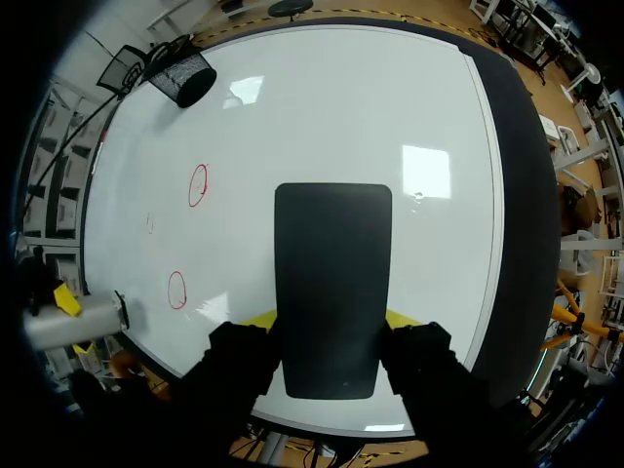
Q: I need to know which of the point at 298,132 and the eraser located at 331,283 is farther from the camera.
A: the point at 298,132
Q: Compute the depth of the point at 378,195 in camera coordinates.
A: around 0.08 m
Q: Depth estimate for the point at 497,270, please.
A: around 0.16 m
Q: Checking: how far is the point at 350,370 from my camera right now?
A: around 0.09 m
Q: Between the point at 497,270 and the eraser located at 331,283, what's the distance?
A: around 0.20 m
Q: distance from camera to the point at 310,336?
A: around 0.09 m
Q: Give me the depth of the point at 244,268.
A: around 0.19 m
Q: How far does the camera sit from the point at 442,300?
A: around 0.17 m
